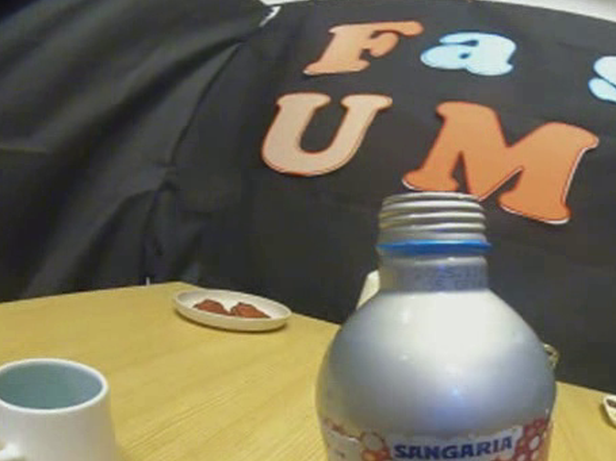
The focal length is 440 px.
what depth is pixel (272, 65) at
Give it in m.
About 1.298 metres.
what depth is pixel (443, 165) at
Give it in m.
About 0.991 metres.
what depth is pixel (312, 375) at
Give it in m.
About 0.594 metres.
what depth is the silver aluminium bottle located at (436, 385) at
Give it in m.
About 0.087 metres.
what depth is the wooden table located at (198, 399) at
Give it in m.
About 0.426 metres.
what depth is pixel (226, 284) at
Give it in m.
About 1.222 metres.
